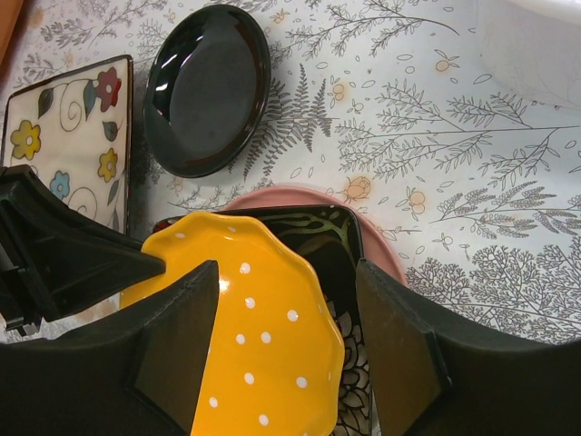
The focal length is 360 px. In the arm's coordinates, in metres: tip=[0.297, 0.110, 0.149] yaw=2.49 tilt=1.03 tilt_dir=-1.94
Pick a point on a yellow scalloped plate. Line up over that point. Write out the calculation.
Yellow scalloped plate: pixel (277, 350)
Where the gripper would land: (366, 262)
Error right in the picture ≈ -0.053 m
Error up in the picture ≈ -0.061 m
Picture right, in the arm's axes = (cos(yaw), sin(yaw)) = (cos(2.49), sin(2.49)) = (-0.795, 0.606)
Picture up, in the arm's axes = (-sin(yaw), cos(yaw)) = (-0.606, -0.795)
Move = error right × picture right + error up × picture up = -0.053 × (-0.795, 0.606) + (-0.061) × (-0.606, -0.795) = (0.079, 0.016) m
Goal = tip + move = (0.297, 0.110) + (0.079, 0.016) = (0.376, 0.126) m
Distance to move = √(0.079² + 0.016²) = 0.081 m
Lined up already (within 0.02 m)? 0.081 ≥ 0.02, so no
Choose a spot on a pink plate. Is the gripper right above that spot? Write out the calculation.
Pink plate: pixel (379, 253)
Where the gripper would land: (366, 262)
Error right in the picture ≈ 0.011 m
Error up in the picture ≈ 0.007 m
Picture right, in the arm's axes = (cos(yaw), sin(yaw)) = (cos(2.49), sin(2.49)) = (-0.795, 0.606)
Picture up, in the arm's axes = (-sin(yaw), cos(yaw)) = (-0.606, -0.795)
Move = error right × picture right + error up × picture up = 0.011 × (-0.795, 0.606) + 0.007 × (-0.606, -0.795) = (-0.013, 0.001) m
Goal = tip + move = (0.297, 0.110) + (-0.013, 0.001) = (0.284, 0.111) m
Distance to move = √((-0.013)² + 0.001²) = 0.013 m
Lined up (within 0.02 m)? 0.013 < 0.02, so yes
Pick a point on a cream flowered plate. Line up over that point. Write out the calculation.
Cream flowered plate: pixel (67, 123)
Where the gripper would land: (366, 262)
Error right in the picture ≈ -0.323 m
Error up in the picture ≈ 0.153 m
Picture right, in the arm's axes = (cos(yaw), sin(yaw)) = (cos(2.49), sin(2.49)) = (-0.795, 0.606)
Picture up, in the arm's axes = (-sin(yaw), cos(yaw)) = (-0.606, -0.795)
Move = error right × picture right + error up × picture up = -0.323 × (-0.795, 0.606) + 0.153 × (-0.606, -0.795) = (0.164, -0.317) m
Goal = tip + move = (0.297, 0.110) + (0.164, -0.317) = (0.461, -0.207) m
Distance to move = √(0.164² + (-0.317)²) = 0.357 m
Lined up already (within 0.02 m)? 0.357 ≥ 0.02, so no
